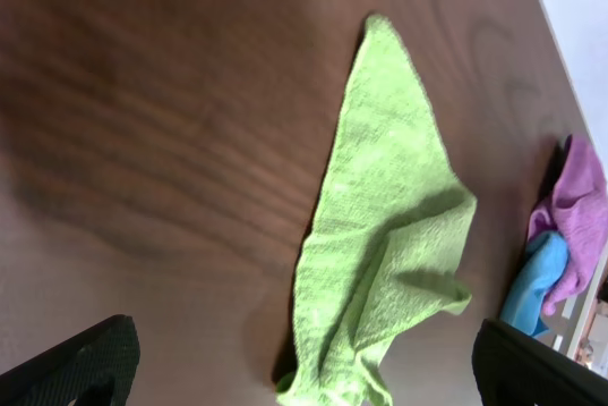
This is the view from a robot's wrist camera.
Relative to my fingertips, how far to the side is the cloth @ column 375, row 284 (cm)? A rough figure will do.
5 cm to the right
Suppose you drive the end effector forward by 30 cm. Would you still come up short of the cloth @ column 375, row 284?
No
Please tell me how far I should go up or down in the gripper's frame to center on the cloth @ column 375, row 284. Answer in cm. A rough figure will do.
10 cm down
